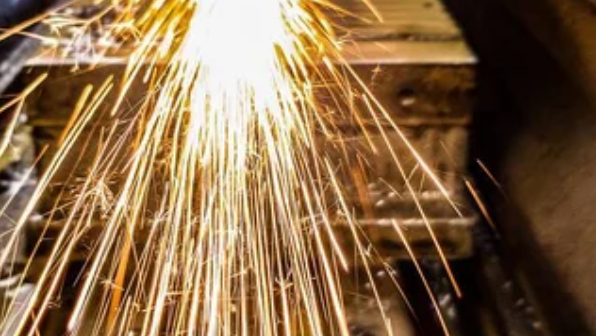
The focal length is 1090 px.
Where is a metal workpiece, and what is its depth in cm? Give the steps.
Pixel: (378, 61)
Edges: (57, 38), (472, 106)
Apparent size = √((472 − 57)² + (106 − 38)²) = 421 px
Actual size ≈ 17.3 cm
Depth = focal length × actual size ÷ apparent size = 1090 × 17.3 ÷ 421 = 44.8 cm
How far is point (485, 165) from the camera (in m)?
0.492
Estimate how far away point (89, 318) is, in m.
0.417
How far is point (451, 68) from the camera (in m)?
0.431
